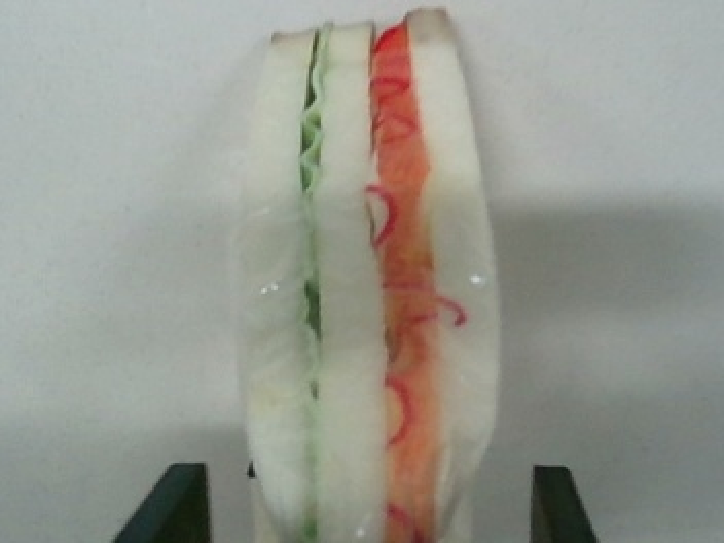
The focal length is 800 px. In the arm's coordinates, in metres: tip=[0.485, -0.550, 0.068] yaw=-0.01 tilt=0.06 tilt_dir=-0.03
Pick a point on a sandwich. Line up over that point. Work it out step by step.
Sandwich: at (369, 336)
Spot straight below the gripper: (374, 496)
Gap right in the picture: about 0.000 m
Gap up in the picture: about 0.036 m
Picture right, in the arm's axes = (cos(yaw), sin(yaw)) = (cos(-0.01), sin(-0.01)) = (1.000, -0.010)
Picture up, in the arm's axes = (-sin(yaw), cos(yaw)) = (0.010, 1.000)
Move = gap right * picture right + gap up * picture up = 0.000 * (1.000, -0.010) + 0.036 * (0.010, 1.000) = (0.000, 0.036) m
New position = tip + move = (0.485, -0.550) + (0.000, 0.036) = (0.485, -0.514) m
Distance to move = sqrt(0.000^2 + 0.036^2) = 0.036 m
Lined up to begin with (within 0.02 m)? 0.036 >= 0.02, so no
